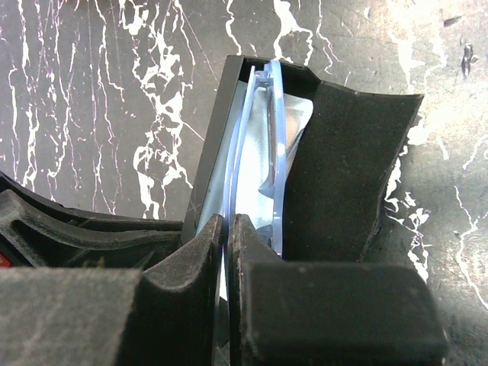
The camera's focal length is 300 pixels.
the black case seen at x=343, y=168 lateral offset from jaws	0.06 m to the right
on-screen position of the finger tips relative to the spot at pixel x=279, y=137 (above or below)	below
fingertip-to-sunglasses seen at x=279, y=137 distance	0.05 m
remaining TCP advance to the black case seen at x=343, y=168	0.02 m
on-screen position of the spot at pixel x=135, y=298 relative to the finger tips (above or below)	below
